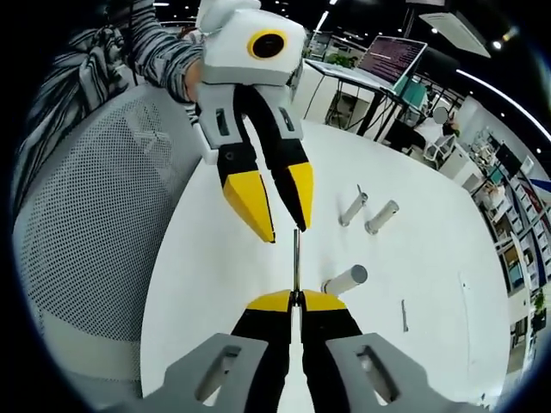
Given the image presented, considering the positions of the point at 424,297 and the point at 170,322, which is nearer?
the point at 170,322

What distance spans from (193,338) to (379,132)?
6.588ft

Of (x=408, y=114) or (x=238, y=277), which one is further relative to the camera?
(x=408, y=114)

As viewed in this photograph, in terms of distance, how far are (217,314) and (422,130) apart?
2.568 m

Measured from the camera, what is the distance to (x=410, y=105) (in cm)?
114.8

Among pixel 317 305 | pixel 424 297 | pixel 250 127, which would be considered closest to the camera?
pixel 317 305

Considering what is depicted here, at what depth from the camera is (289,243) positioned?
22.9cm

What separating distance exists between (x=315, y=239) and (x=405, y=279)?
0.164 m

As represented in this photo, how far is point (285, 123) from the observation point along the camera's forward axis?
13.3 cm

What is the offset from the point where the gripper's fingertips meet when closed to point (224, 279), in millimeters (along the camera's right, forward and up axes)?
(-72, 56, -14)

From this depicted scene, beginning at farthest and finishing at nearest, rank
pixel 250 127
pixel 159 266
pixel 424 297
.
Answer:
pixel 250 127, pixel 424 297, pixel 159 266

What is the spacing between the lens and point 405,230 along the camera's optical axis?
0.294 meters

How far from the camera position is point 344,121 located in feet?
7.043

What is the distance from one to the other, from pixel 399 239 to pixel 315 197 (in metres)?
0.172

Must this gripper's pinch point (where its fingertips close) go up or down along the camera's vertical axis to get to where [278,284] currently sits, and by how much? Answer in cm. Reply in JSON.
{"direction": "down", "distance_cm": 2.2}

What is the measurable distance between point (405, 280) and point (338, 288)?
0.482ft

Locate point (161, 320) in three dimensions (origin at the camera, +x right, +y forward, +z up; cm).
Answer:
(-13.3, 13.2, -11.7)

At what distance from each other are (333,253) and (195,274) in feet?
0.570

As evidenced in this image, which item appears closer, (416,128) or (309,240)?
(309,240)

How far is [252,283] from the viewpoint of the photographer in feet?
0.613

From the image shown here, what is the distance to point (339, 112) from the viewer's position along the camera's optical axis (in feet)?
6.928

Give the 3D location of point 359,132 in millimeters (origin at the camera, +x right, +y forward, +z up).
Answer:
(339, 743, 364)

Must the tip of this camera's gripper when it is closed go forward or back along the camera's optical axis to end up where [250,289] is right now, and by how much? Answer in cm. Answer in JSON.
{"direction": "forward", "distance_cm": 5.6}

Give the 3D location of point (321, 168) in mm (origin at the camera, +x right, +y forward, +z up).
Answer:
(68, 342, 82)

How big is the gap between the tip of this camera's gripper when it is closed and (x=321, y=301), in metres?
0.038

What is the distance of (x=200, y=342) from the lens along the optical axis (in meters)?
0.132

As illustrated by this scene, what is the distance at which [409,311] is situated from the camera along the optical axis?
195 millimetres
